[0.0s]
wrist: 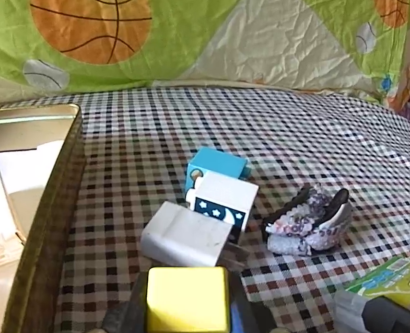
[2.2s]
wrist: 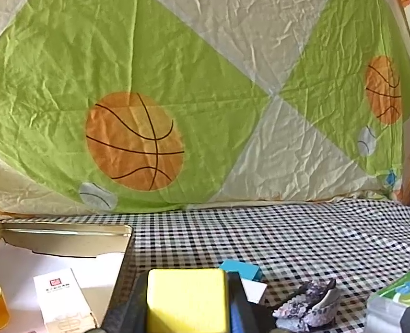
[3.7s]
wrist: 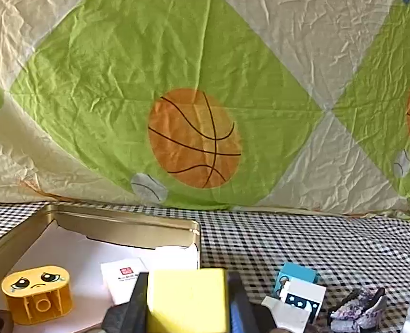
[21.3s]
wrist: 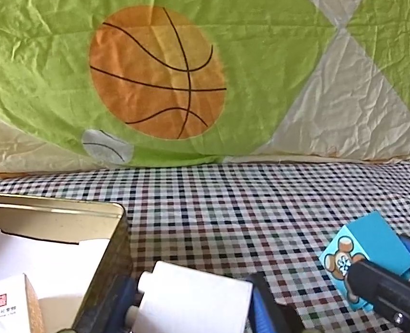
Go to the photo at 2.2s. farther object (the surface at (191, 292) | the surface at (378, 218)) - the surface at (378, 218)
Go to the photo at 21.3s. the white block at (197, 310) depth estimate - 92 millimetres
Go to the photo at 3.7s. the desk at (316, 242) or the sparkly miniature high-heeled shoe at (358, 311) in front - the sparkly miniature high-heeled shoe
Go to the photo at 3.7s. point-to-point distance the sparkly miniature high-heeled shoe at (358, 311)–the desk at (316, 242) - 219 millimetres
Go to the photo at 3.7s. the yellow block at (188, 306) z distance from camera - 89 millimetres
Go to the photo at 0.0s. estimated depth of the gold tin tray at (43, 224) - 125 millimetres
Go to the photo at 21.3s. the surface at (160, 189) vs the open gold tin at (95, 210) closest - the open gold tin at (95, 210)
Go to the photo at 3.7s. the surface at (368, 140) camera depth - 538 millimetres
